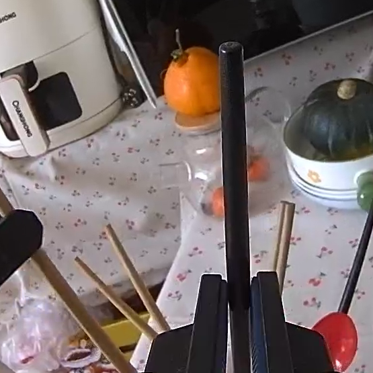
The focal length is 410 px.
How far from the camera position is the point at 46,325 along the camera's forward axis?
737mm

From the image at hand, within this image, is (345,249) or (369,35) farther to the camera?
(369,35)

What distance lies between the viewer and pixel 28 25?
64.1 cm

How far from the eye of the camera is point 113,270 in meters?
0.781

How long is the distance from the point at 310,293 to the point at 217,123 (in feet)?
0.677

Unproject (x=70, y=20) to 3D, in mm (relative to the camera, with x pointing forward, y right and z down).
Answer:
(671, -171, -234)

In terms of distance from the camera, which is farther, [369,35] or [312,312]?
[369,35]

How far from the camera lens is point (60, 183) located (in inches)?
29.18

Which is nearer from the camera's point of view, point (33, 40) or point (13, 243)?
point (13, 243)

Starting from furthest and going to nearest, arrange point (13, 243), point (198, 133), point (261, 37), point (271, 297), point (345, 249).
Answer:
point (261, 37)
point (198, 133)
point (345, 249)
point (13, 243)
point (271, 297)

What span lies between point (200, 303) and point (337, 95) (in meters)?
0.448

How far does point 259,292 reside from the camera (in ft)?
0.364

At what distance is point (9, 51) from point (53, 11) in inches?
3.31

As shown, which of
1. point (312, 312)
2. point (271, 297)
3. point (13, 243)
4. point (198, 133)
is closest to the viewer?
point (271, 297)

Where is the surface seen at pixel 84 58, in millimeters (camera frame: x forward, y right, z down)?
(698, -150, -183)

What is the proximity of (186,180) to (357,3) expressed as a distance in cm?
34.2

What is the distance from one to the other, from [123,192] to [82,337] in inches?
10.35

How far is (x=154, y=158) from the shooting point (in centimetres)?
74.8

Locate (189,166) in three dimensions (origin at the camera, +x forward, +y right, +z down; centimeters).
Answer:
(57.6, 0.3, -2.3)

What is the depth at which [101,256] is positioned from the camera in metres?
0.791

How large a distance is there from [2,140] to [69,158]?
11.4 cm

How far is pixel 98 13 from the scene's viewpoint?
0.724 metres

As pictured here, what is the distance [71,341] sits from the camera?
76.6cm
